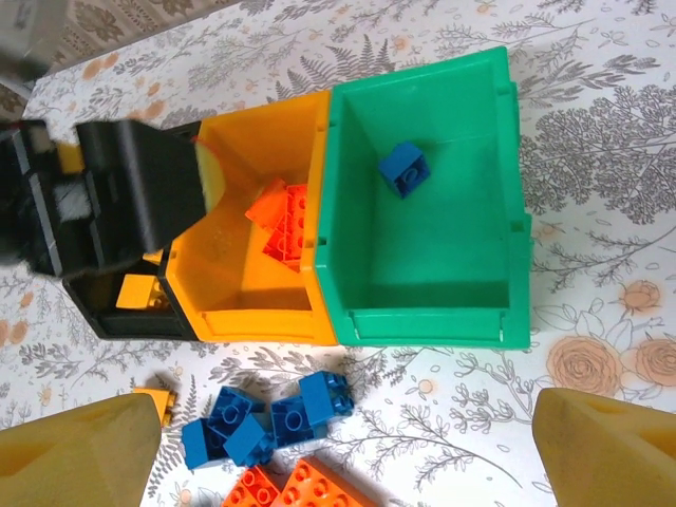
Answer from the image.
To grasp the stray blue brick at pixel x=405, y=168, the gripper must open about 33 mm.
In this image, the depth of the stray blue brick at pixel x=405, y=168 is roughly 303 mm.
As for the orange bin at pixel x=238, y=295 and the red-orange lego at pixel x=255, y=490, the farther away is the orange bin.
